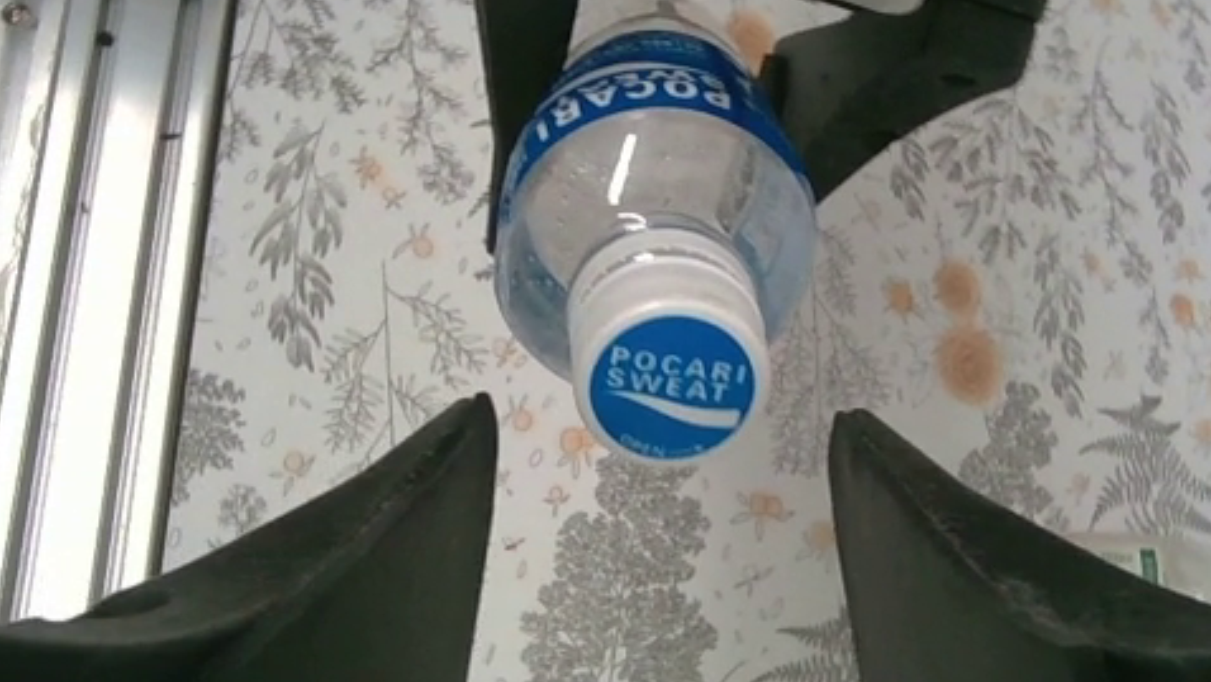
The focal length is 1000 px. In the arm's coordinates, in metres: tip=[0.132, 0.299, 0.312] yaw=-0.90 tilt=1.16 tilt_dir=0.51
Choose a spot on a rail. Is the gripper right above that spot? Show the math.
Rail: pixel (13, 280)
Where the gripper would land: (658, 429)
Offset right in the picture ≈ -0.162 m
Offset up in the picture ≈ 0.087 m
Picture right, in the arm's axes = (cos(yaw), sin(yaw)) = (cos(-0.90), sin(-0.90)) = (0.622, -0.783)
Picture up, in the arm's axes = (-sin(yaw), cos(yaw)) = (0.783, 0.622)
Move = offset right * picture right + offset up * picture up = -0.162 * (0.622, -0.783) + 0.087 * (0.783, 0.622) = (-0.033, 0.181) m
Goal = tip + move = (0.132, 0.299) + (-0.033, 0.181) = (0.099, 0.480) m
Length of the move = sqrt((-0.033)^2 + 0.181^2) = 0.184 m
Lined up (within 0.02 m)? 0.184 >= 0.02, so no
